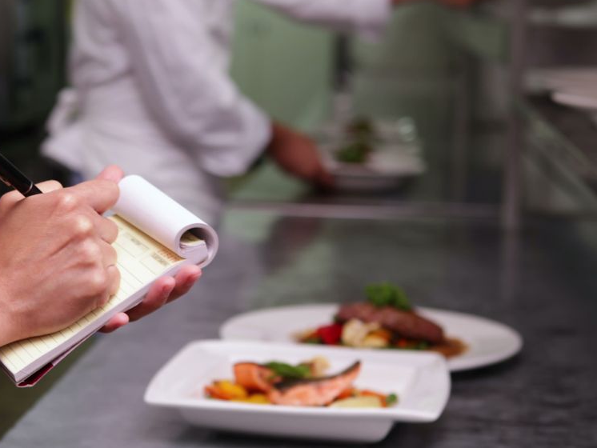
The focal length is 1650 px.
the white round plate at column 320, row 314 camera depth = 1.65 metres
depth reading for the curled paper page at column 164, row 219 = 1.10 metres
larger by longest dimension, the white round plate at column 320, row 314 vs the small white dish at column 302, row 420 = the white round plate
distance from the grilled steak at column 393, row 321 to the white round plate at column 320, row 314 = 0.16 metres
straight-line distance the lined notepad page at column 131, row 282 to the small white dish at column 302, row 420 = 0.24 metres
